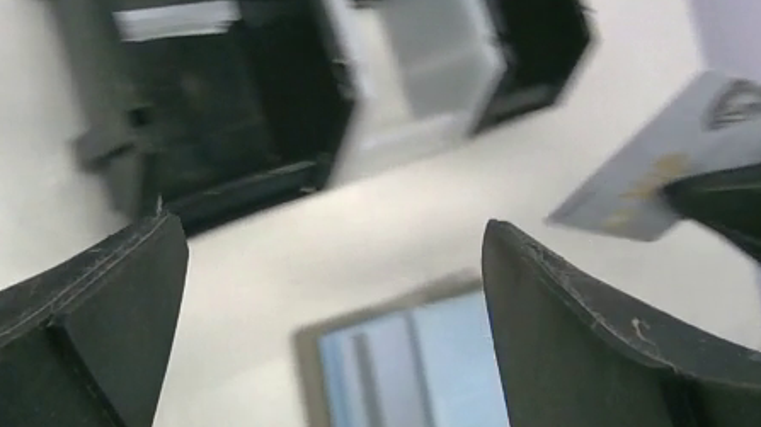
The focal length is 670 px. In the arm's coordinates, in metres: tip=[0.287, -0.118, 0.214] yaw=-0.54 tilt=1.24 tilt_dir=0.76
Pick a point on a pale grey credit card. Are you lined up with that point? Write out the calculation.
Pale grey credit card: pixel (724, 123)
Going straight down, the gripper lands at: (72, 277)
Offset right in the picture ≈ 0.140 m
Offset up in the picture ≈ 0.045 m
Picture right, in the arm's axes = (cos(yaw), sin(yaw)) = (cos(-0.54), sin(-0.54)) = (0.858, -0.514)
Picture up, in the arm's axes = (-sin(yaw), cos(yaw)) = (0.514, 0.858)
Move = offset right * picture right + offset up * picture up = 0.140 * (0.858, -0.514) + 0.045 * (0.514, 0.858) = (0.143, -0.033) m
Target = tip + move = (0.287, -0.118) + (0.143, -0.033) = (0.430, -0.151) m
Distance to move = sqrt(0.143^2 + (-0.033)^2) = 0.147 m
Lined up (within 0.02 m)? 0.147 >= 0.02, so no
